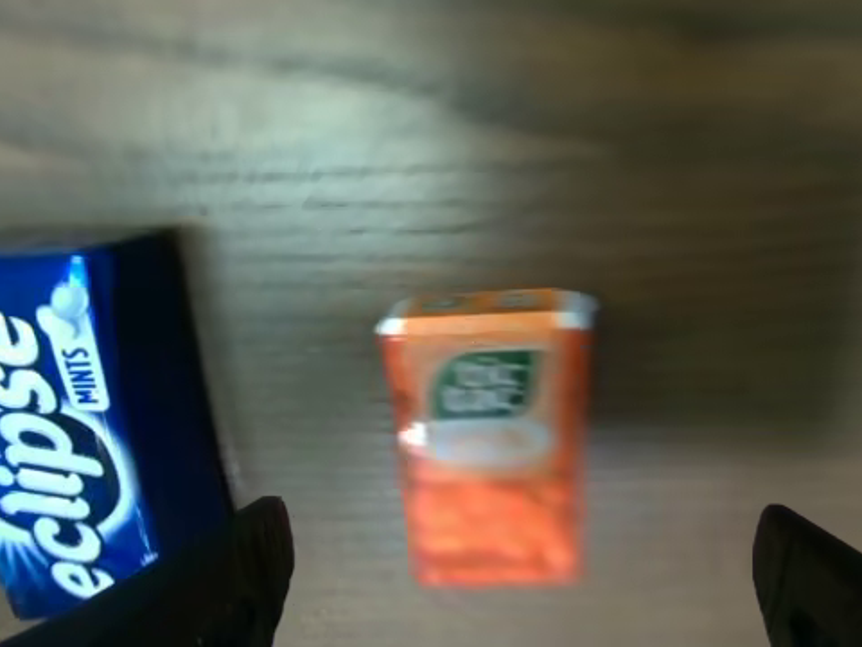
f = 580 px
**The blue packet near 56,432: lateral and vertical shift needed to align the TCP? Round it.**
3 inches to the left and 0 inches up

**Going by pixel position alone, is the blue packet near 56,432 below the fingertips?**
no

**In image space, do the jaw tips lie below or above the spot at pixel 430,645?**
above

